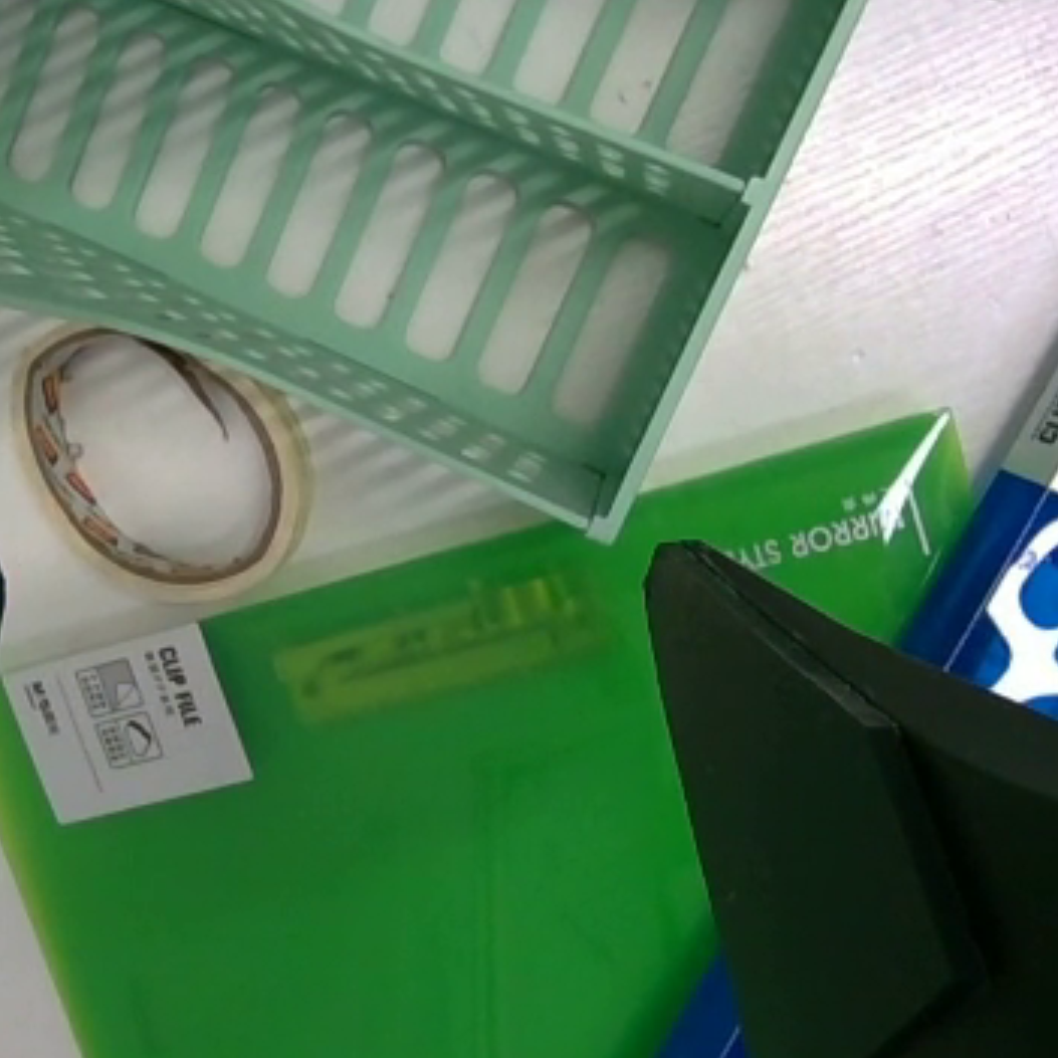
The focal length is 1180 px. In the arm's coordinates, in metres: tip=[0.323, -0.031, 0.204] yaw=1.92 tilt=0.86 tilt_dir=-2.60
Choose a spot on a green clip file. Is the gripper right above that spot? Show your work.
Green clip file: pixel (450, 905)
Where the gripper would land: (463, 482)
Gap right in the picture ≈ -0.017 m
Gap up in the picture ≈ -0.137 m
Picture right, in the arm's axes = (cos(yaw), sin(yaw)) = (cos(1.92), sin(1.92)) = (-0.342, 0.940)
Picture up, in the arm's axes = (-sin(yaw), cos(yaw)) = (-0.940, -0.342)
Move = gap right · picture right + gap up · picture up = -0.017 · (-0.342, 0.940) + (-0.137) · (-0.940, -0.342) = (0.135, 0.031) m
Goal = tip + move = (0.323, -0.031) + (0.135, 0.031) = (0.458, 0.000) m
Distance to move = √(0.135² + 0.031²) = 0.139 m
Lined up (within 0.02 m)? 0.139 ≥ 0.02, so no
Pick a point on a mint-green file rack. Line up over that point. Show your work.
Mint-green file rack: pixel (302, 91)
Where the gripper would land: (463, 482)
Gap right in the picture ≈ -0.060 m
Gap up in the picture ≈ 0.110 m
Picture right, in the arm's axes = (cos(yaw), sin(yaw)) = (cos(1.92), sin(1.92)) = (-0.342, 0.940)
Picture up, in the arm's axes = (-sin(yaw), cos(yaw)) = (-0.940, -0.342)
Move = gap right · picture right + gap up · picture up = -0.060 · (-0.342, 0.940) + 0.110 · (-0.940, -0.342) = (-0.083, -0.094) m
Goal = tip + move = (0.323, -0.031) + (-0.083, -0.094) = (0.240, -0.125) m
Distance to move = √((-0.083)² + (-0.094)²) = 0.125 m
Lined up to begin with (within 0.02 m)? 0.125 ≥ 0.02, so no
